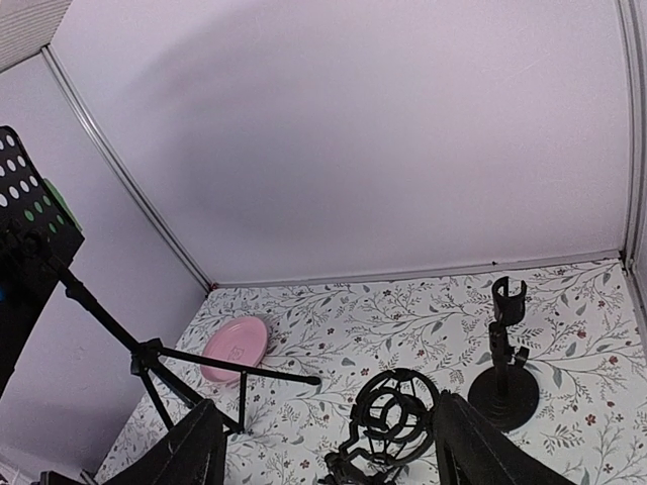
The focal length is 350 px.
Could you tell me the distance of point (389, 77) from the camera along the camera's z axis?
1.638ft

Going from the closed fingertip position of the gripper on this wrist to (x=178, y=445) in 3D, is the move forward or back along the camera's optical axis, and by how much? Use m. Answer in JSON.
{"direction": "back", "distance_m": 0.028}

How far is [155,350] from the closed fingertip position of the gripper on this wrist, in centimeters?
44.3

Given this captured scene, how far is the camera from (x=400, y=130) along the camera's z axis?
1.821ft

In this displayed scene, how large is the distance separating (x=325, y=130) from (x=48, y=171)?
73.8 cm

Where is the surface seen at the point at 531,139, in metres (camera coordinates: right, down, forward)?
(0.336, -0.163, 0.474)

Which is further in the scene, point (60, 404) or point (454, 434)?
point (60, 404)

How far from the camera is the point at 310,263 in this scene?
863 millimetres

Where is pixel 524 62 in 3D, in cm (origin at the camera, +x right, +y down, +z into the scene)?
(29.4, -26.2, 40.1)

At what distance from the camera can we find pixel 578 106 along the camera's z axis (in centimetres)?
40.4

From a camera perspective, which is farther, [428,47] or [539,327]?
[539,327]

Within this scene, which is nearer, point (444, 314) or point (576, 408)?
point (576, 408)

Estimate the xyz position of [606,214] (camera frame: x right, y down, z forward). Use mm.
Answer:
(522, -48, 490)

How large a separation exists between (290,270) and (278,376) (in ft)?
1.24

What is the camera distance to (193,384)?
760 millimetres

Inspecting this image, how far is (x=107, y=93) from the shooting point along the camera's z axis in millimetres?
713

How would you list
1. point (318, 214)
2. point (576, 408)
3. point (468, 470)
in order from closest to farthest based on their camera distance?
point (468, 470) → point (576, 408) → point (318, 214)

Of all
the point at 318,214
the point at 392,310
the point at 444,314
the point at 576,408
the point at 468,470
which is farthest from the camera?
the point at 318,214

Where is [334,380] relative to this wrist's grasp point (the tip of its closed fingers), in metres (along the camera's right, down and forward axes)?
(0.017, 0.211, 0.518)

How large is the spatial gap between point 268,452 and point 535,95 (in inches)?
29.35

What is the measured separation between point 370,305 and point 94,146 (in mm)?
873

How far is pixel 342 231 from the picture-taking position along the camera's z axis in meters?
0.76

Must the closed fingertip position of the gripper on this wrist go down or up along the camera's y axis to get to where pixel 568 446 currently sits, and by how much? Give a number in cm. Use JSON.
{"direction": "down", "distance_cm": 22.7}

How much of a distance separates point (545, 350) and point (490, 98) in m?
0.41

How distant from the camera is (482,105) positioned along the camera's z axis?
47.3 centimetres

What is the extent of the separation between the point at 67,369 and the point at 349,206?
2.729ft

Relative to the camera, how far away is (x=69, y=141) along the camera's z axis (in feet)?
2.46
